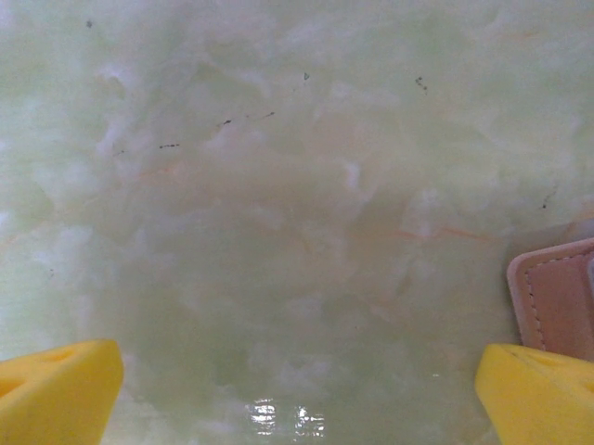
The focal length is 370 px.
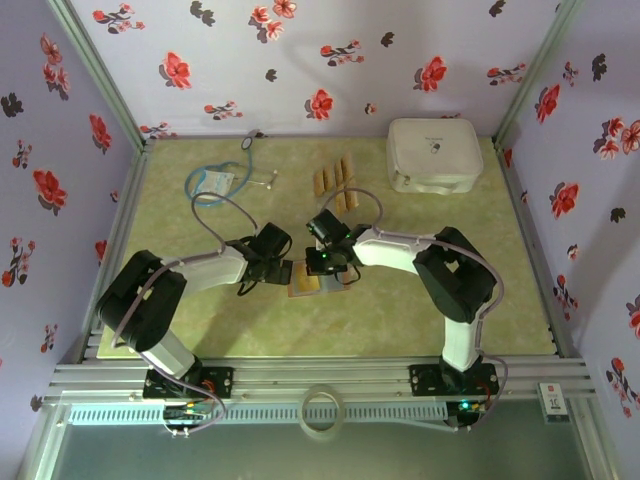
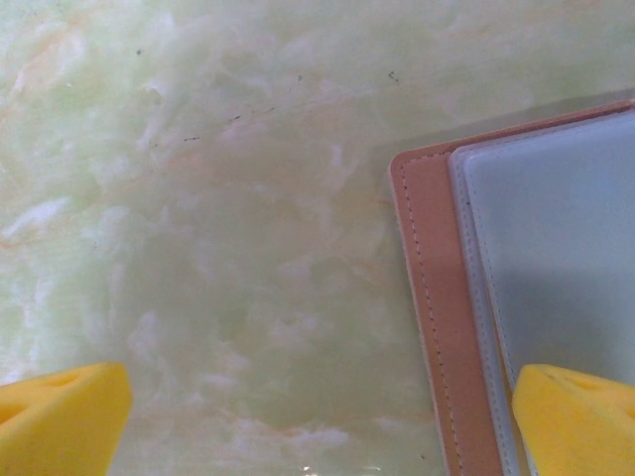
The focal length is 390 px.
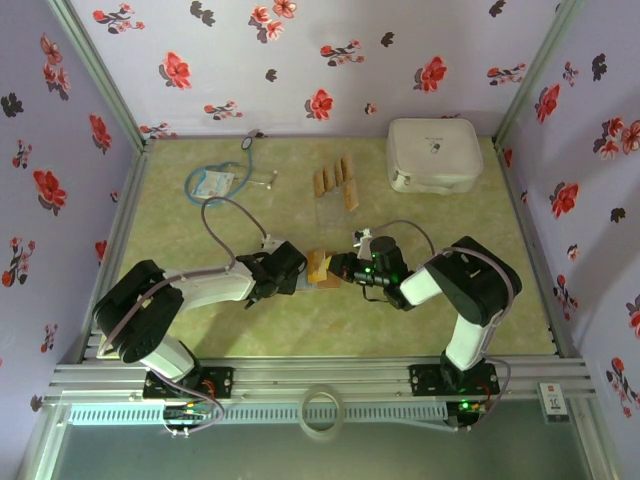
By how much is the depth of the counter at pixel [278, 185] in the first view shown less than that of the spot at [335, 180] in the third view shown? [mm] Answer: 21 millimeters
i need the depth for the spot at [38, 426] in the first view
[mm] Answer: 66 millimeters
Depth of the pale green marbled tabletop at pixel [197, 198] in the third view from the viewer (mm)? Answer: 126 millimeters
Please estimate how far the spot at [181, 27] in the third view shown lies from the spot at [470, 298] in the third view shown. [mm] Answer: 129 millimeters
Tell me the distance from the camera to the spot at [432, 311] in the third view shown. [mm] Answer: 107 millimeters
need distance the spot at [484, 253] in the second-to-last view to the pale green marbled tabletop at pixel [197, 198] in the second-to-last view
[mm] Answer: 87 millimeters
